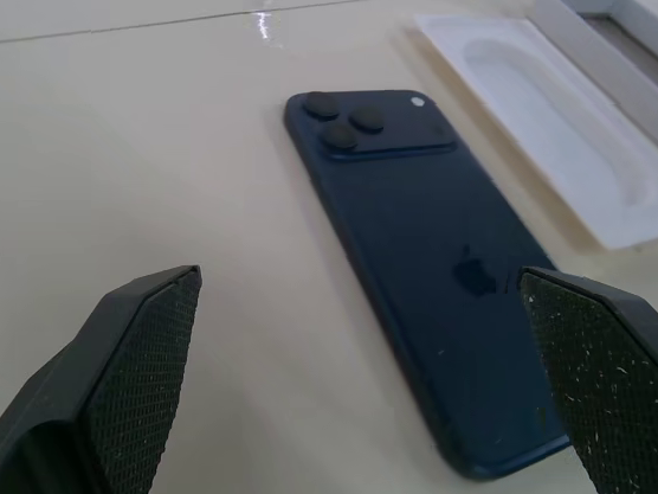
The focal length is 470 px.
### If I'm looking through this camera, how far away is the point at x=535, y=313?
about 9.8 cm

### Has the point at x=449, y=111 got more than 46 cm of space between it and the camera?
no

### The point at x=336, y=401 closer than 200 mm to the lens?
yes

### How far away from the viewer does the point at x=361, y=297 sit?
about 16.6 cm

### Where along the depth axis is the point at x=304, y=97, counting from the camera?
about 21.5 cm

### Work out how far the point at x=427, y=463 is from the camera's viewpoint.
about 13.7 cm

